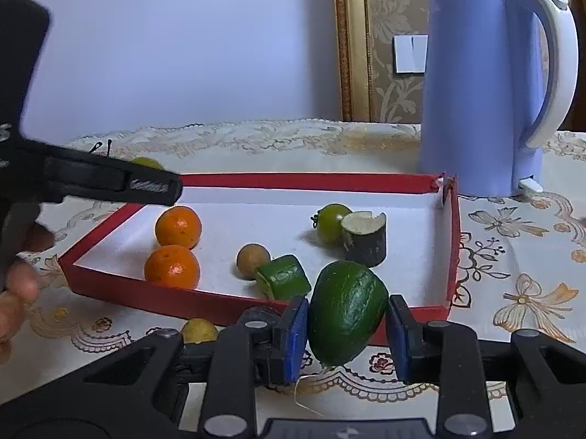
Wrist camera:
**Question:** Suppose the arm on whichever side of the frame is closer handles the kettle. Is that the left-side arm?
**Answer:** no

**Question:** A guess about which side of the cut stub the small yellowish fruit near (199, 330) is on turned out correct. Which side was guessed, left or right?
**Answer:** left

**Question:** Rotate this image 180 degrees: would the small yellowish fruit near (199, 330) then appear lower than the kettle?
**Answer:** no

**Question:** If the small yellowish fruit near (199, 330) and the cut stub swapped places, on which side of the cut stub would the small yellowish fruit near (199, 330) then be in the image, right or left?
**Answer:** right

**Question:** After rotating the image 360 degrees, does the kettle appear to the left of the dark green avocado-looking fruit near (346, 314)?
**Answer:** no

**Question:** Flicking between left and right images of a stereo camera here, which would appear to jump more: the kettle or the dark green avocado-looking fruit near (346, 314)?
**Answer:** the dark green avocado-looking fruit

